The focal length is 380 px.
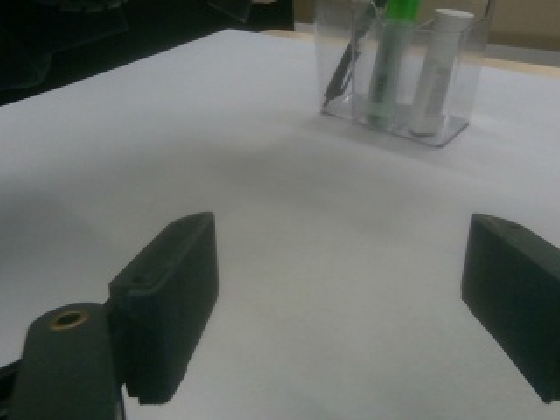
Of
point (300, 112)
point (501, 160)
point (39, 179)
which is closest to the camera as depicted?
point (501, 160)

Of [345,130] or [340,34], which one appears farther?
[345,130]

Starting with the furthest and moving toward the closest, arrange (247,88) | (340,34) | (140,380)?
(247,88)
(340,34)
(140,380)

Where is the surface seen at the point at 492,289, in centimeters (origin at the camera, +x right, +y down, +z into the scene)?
(4.8, 1.8, 8.2)

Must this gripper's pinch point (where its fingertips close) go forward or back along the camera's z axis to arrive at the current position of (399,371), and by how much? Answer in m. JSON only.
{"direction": "forward", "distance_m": 0.049}

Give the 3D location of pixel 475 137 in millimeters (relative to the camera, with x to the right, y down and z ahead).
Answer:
(160, -60, 301)

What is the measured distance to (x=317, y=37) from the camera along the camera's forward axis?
0.318m

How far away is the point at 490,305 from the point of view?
0.272ft

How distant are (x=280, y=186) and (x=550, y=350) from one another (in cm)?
22.2

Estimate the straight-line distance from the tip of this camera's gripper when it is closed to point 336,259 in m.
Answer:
0.107

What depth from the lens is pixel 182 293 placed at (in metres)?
0.077

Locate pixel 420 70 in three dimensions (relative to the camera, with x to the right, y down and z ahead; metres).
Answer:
(0.103, -0.101, 0.269)

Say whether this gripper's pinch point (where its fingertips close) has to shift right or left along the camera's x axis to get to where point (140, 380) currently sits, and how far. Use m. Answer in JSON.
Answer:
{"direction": "left", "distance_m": 0.042}

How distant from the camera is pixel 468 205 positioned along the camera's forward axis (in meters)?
0.238

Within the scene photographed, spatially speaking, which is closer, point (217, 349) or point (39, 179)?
point (217, 349)

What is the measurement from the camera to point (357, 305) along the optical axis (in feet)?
0.622

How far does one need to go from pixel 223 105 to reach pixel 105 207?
17.5cm

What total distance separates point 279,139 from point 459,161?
0.149 metres

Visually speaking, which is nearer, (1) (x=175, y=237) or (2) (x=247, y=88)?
(1) (x=175, y=237)

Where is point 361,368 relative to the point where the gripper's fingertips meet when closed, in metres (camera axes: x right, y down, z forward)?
(0.019, 0.063, 0.052)

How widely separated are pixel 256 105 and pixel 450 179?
21.5cm

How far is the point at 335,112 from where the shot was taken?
1.157 feet

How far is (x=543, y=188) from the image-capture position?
0.794ft

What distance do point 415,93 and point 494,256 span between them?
231 mm

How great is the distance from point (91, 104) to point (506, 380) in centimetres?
46.6

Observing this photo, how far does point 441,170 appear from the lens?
0.271 m

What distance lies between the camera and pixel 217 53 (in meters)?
0.552
